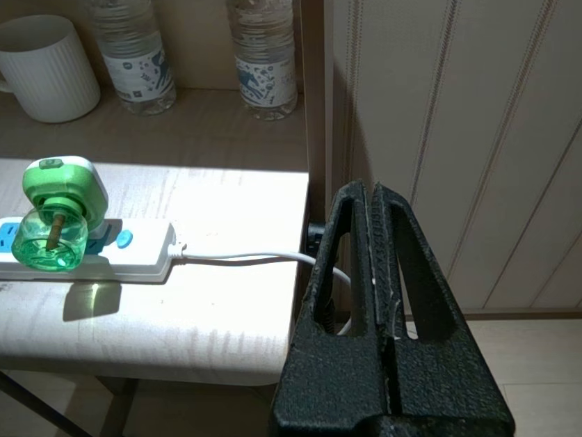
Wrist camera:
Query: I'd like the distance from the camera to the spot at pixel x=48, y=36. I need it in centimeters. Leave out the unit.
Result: 54.6
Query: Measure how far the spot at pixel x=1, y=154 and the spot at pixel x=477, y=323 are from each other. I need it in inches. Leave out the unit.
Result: 42.2
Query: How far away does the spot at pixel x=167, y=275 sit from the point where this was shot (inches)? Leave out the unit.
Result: 16.4
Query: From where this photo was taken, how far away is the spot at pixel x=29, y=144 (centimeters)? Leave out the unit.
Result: 54.9
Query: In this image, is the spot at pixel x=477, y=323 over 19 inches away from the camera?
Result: yes
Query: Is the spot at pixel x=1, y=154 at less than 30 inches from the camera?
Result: yes
